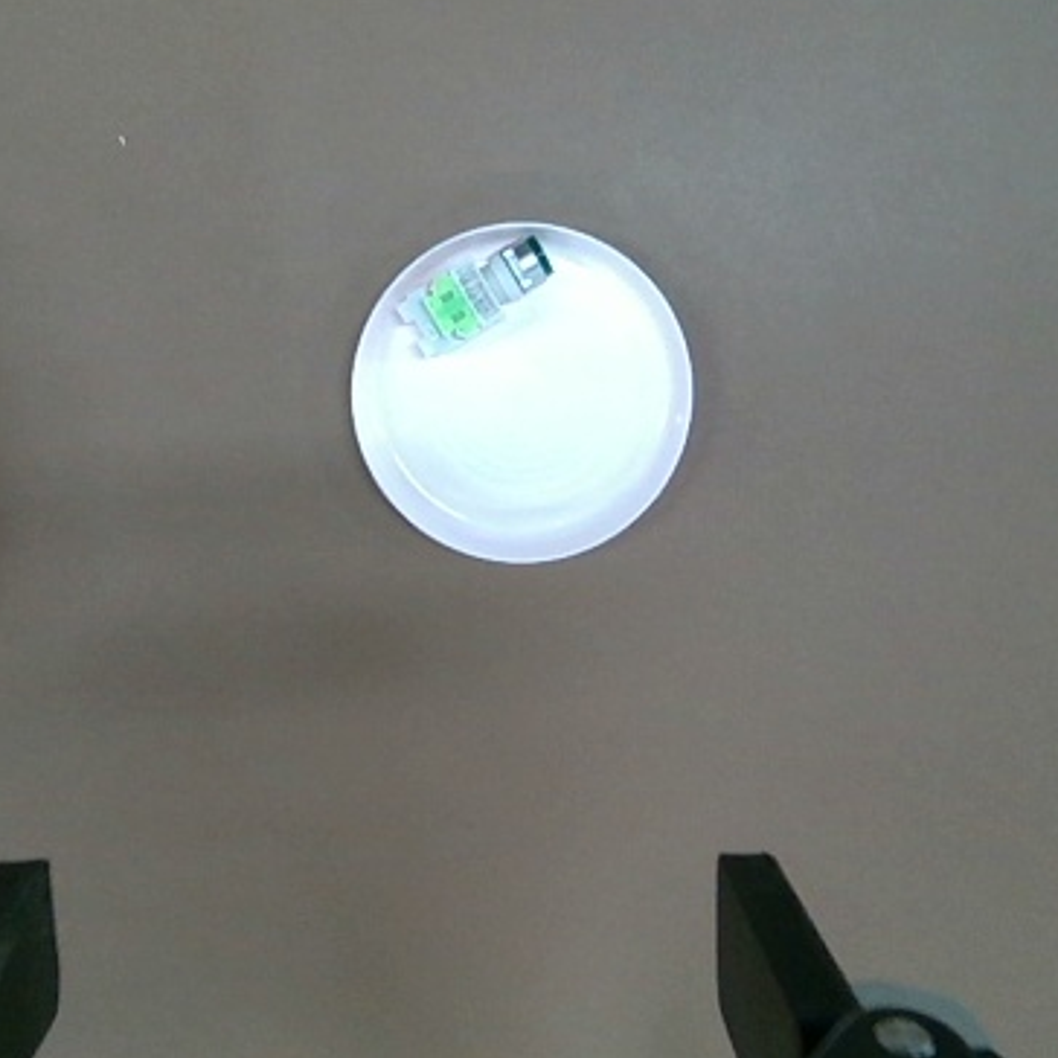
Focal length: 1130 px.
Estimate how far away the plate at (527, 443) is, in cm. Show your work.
True size ≈ 18.4 cm
Edges: (521, 225), (521, 562)
Apparent size = 562 - 225 = 337 px
Distance = focal length × true size / apparent size = 1130 × 18.4 / 337 = 61.7 cm
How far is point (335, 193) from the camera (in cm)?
61.7
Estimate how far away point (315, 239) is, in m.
0.621
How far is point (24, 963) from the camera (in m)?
0.140
